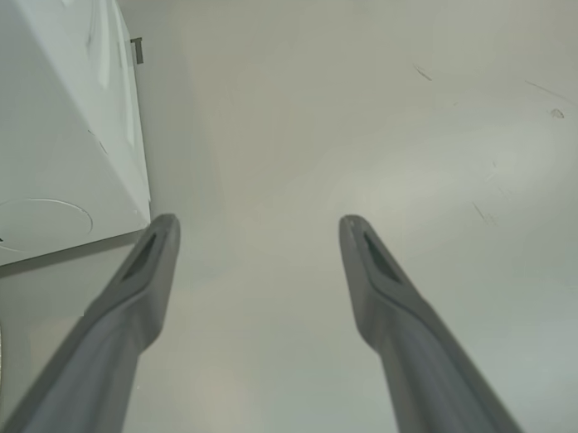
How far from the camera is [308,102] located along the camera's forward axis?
658 millimetres

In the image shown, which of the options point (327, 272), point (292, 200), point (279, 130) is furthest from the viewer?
point (279, 130)

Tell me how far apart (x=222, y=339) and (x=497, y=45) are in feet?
2.19

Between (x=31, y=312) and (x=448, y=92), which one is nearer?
(x=31, y=312)

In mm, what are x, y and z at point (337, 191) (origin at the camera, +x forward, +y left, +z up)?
(557, -62, 34)

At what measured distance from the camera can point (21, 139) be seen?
1.043ft

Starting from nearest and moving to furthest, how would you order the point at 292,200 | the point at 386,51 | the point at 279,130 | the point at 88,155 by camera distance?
1. the point at 88,155
2. the point at 292,200
3. the point at 279,130
4. the point at 386,51

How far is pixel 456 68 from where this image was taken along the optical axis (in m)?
0.70

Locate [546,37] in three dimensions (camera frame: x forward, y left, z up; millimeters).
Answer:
(738, -437, 307)

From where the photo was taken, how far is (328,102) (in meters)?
0.66

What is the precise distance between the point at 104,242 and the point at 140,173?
103mm

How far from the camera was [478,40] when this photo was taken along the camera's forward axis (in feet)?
2.42

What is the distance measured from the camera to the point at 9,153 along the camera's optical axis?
0.32m

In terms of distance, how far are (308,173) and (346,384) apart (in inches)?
11.11

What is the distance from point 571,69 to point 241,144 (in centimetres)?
54.0

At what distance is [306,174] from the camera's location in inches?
22.66

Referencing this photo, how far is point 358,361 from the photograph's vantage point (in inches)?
16.99

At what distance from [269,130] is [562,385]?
1.547 feet

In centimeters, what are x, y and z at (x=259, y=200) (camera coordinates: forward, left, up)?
(54.9, 4.1, 2.2)

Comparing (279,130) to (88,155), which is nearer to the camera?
(88,155)

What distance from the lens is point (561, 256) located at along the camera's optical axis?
0.50 m

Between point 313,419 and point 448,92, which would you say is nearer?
point 313,419

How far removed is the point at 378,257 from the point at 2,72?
306mm
